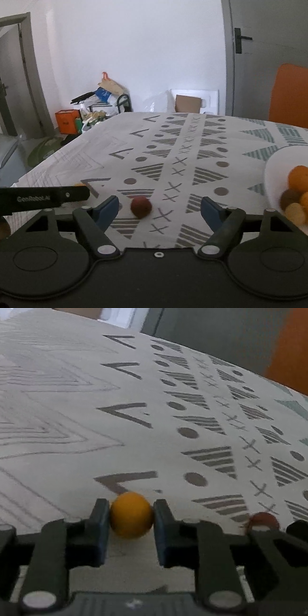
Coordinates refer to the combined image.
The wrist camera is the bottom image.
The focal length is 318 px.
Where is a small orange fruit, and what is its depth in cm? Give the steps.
Position in the image: (131, 520)
Opposite edges: (131, 491), (131, 539)
Size in pixels = 539 - 491 = 48 px
Real size ≈ 2.2 cm
Depth = focal length * real size / size in pixels = 318 * 2.2 / 48 = 14.6 cm
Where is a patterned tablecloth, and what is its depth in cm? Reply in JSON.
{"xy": [34, 420], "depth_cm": 21.8}
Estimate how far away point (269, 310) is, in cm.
152.3
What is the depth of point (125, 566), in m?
0.154
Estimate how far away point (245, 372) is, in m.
0.464
